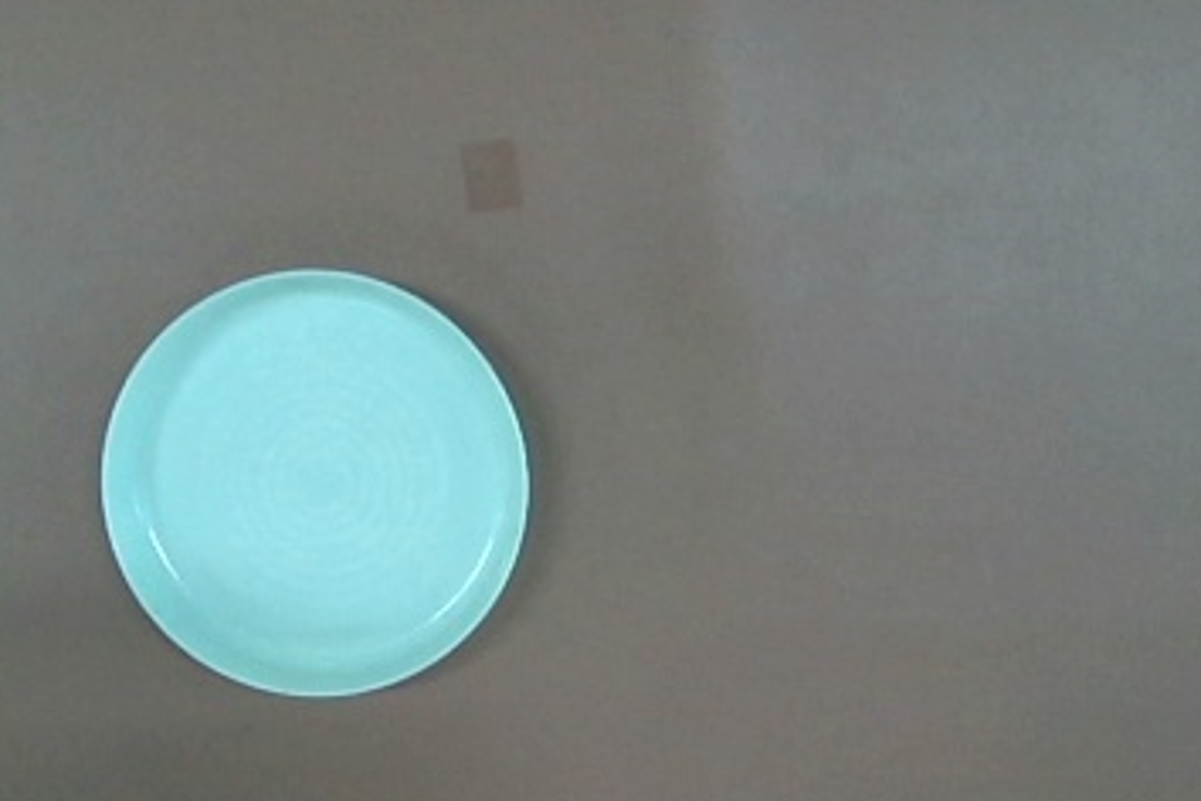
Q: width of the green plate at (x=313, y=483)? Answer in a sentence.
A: The green plate at (x=313, y=483) has a width of 7.4 in.
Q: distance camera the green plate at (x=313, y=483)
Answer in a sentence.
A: The z-distance from the camera to the green plate at (x=313, y=483) is 22.9 in.
